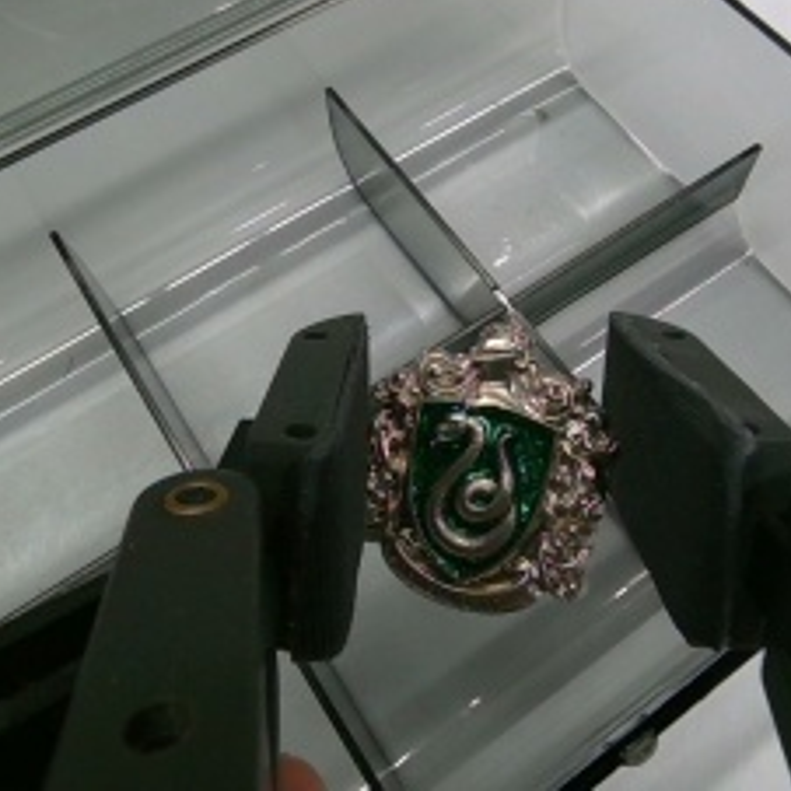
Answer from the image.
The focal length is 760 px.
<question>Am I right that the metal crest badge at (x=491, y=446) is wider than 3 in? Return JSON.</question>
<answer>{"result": false}</answer>
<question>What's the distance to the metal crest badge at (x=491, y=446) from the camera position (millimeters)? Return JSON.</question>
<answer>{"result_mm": 90}</answer>
